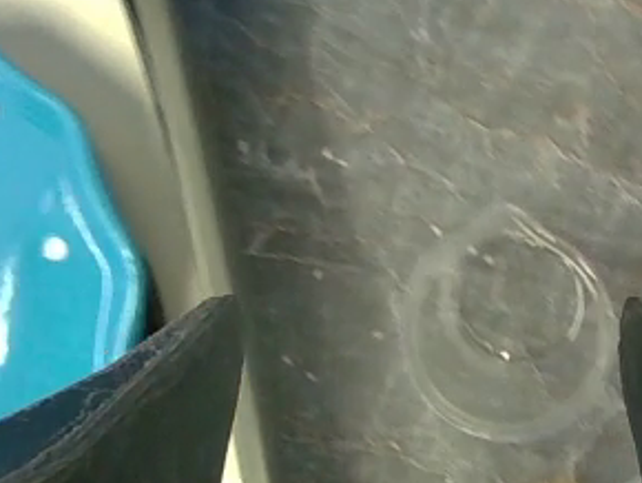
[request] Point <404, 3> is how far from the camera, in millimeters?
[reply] About 299 millimeters.
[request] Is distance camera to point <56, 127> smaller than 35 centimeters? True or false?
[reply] True.
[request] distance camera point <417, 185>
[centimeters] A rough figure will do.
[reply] About 30 centimeters.
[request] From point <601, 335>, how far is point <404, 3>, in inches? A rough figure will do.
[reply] About 5 inches.
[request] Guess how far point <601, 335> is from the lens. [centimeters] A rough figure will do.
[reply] About 29 centimeters.
